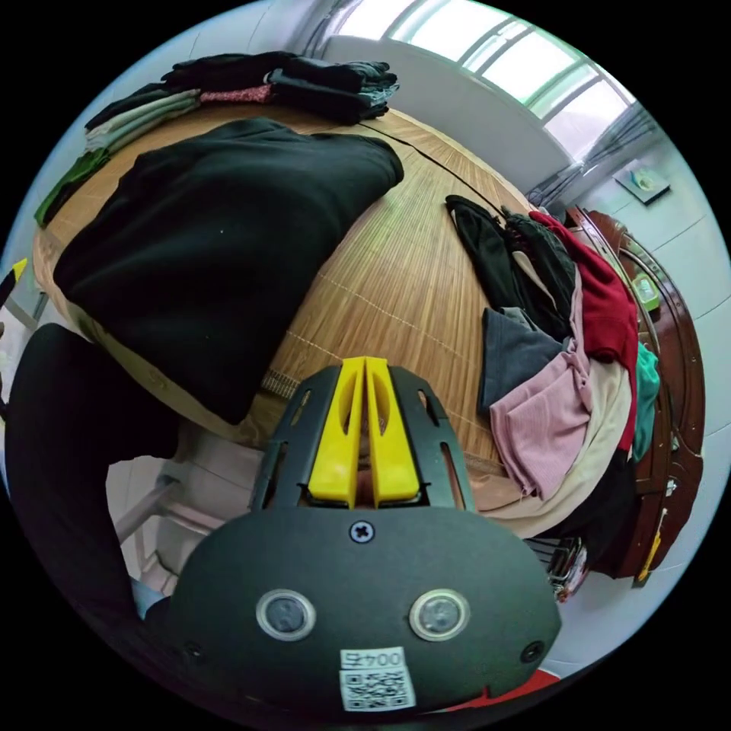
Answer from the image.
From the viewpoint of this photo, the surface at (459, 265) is 31.9 cm away.
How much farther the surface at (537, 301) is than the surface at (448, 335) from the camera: 12.5 cm.
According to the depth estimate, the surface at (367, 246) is 25.0 cm from the camera.
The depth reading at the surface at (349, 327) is 20.7 cm.
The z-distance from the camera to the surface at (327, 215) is 15.1 cm.
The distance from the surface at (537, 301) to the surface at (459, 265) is 24.6 cm.
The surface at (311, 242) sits 14.7 cm from the camera.
